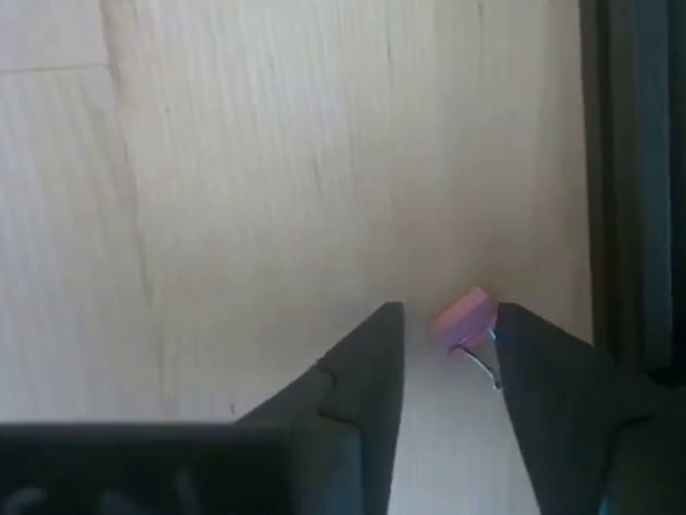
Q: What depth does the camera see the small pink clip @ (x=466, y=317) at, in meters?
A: Around 0.108 m.
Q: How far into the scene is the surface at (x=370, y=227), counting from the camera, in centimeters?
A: Around 10.6 cm.
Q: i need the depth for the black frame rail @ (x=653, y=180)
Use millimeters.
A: Around 93 mm.
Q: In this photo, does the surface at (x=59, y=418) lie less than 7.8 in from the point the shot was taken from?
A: Yes.
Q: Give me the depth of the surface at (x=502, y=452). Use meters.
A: Around 0.112 m.
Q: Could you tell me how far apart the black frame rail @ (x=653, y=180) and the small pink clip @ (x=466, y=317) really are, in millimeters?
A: Around 49 mm.
